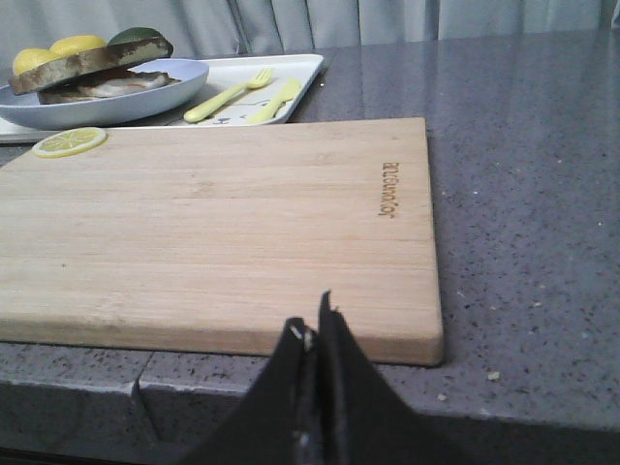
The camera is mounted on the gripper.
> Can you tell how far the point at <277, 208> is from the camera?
27.9 centimeters
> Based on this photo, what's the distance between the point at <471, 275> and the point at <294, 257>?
8.6 centimeters
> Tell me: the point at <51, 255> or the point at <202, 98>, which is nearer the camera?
the point at <51, 255>
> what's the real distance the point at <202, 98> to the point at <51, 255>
32.5 centimeters
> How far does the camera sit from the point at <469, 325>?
20.5 centimeters
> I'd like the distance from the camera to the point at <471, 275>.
23.4 centimeters
